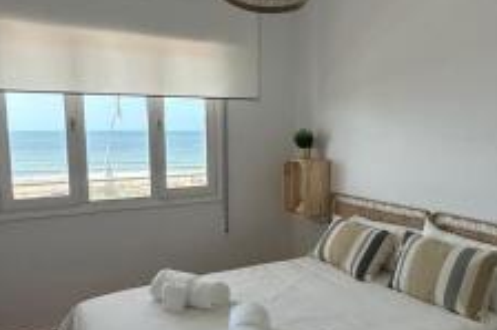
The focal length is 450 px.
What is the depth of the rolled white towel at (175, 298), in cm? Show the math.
Edges: (175, 280), (175, 313)
Physical size ~ 15.7 cm
Size in the image = 313 - 280 = 33 px
Depth = focal length * physical size / size in the image = 450 * 15.7 / 33 = 214.1 cm
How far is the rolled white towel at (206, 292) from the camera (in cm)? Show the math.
Edges: (188, 294), (230, 294)
Physical size ~ 20.1 cm
Size in the image = 230 - 188 = 42 px
Depth = focal length * physical size / size in the image = 450 * 20.1 / 42 = 215.4 cm
